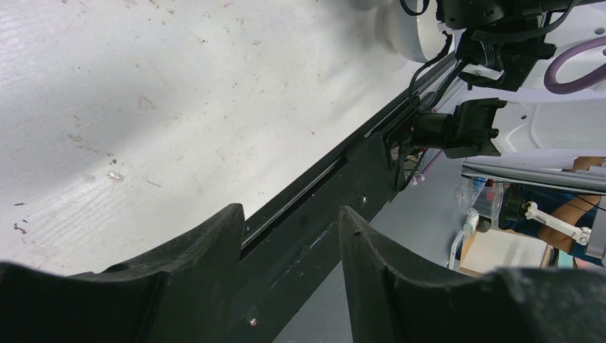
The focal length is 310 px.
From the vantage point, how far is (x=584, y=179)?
0.660m

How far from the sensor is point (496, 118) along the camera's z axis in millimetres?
438

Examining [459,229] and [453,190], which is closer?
[453,190]

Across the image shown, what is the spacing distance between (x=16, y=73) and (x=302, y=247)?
0.317 metres

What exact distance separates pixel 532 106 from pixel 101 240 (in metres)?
0.506

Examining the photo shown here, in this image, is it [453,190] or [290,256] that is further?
[453,190]

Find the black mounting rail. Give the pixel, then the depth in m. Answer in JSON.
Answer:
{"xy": [314, 206], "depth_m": 0.406}

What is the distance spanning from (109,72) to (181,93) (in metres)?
0.054

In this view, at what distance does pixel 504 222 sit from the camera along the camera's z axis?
144.8 cm

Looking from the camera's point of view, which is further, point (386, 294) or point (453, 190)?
point (453, 190)

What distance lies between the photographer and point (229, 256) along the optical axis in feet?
0.393

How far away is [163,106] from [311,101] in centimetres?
17.4

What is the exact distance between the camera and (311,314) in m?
0.440

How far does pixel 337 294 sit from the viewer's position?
1.580 ft

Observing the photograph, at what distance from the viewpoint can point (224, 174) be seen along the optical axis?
0.976 feet

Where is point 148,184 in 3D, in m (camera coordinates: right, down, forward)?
(-0.123, 0.007, 0.248)

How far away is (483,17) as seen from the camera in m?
0.250

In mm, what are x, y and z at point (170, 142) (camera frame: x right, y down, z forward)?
(-108, -27, 255)
